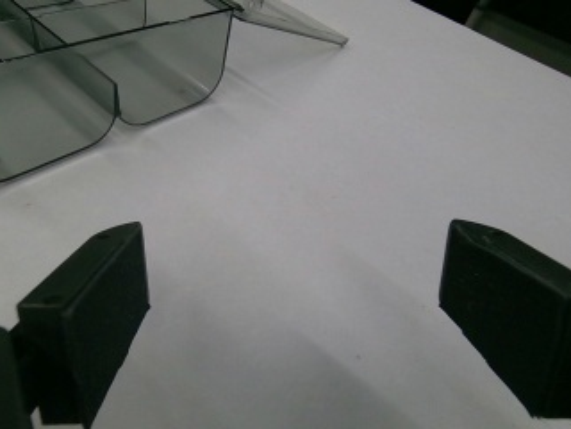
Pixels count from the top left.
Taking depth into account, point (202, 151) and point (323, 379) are 106 mm apart.
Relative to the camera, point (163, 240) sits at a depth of 135 mm.
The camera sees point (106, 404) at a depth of 98 mm.
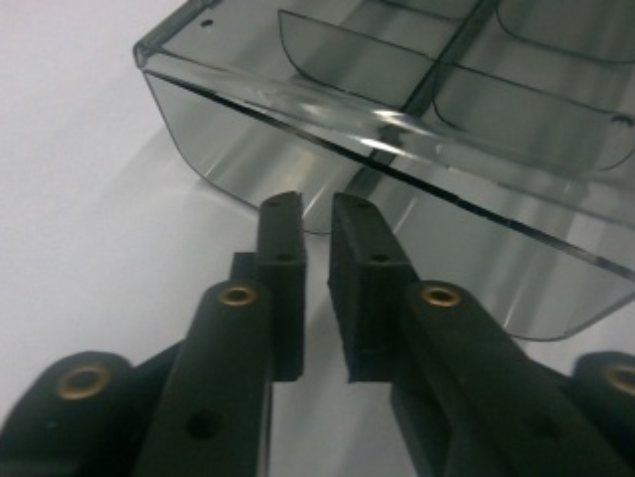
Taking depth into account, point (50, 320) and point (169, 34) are 89 mm apart.
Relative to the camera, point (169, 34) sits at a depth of 116 mm.
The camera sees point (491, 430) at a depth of 50 mm.
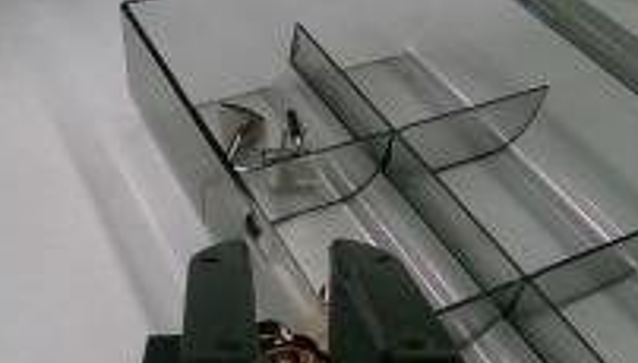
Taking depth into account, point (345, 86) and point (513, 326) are 89 mm apart.
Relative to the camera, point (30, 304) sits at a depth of 176 mm.
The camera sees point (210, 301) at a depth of 80 mm.
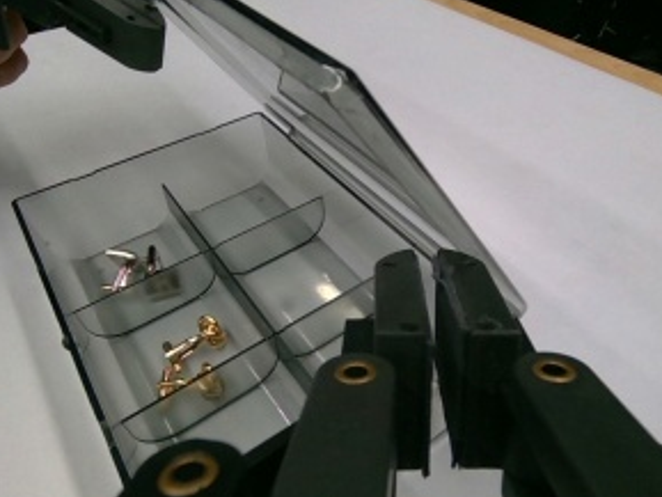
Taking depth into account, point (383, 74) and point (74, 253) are 255 mm apart.
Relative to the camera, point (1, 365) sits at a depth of 226 mm.
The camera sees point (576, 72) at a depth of 378 mm.
